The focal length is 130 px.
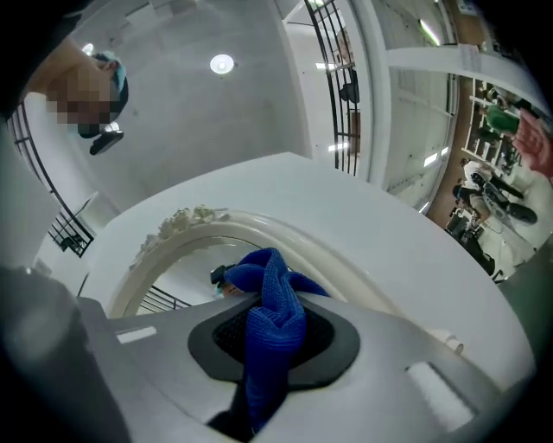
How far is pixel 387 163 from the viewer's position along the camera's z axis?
1670mm

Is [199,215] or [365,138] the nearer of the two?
[199,215]

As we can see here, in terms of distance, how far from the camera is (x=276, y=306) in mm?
76

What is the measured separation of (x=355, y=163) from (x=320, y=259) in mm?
3135

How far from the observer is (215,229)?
25.5 cm

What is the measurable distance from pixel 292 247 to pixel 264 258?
0.180 ft

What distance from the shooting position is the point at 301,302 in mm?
78

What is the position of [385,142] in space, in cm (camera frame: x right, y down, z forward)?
(173.9, -128.5, 149.9)

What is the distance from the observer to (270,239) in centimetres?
18.2

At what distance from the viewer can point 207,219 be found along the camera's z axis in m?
0.26

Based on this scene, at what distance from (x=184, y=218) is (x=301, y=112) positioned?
4449 millimetres

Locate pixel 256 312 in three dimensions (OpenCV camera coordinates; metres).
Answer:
(-0.012, 0.055, 0.071)

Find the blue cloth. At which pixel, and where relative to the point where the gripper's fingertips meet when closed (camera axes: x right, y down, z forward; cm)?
(272, 330), offset (0.5, 0.7, -4.5)

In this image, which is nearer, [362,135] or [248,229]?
[248,229]

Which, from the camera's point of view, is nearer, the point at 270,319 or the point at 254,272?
the point at 270,319

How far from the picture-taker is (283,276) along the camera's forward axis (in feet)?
0.31

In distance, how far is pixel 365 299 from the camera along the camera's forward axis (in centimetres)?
9.6

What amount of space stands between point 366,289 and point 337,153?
343.3 cm
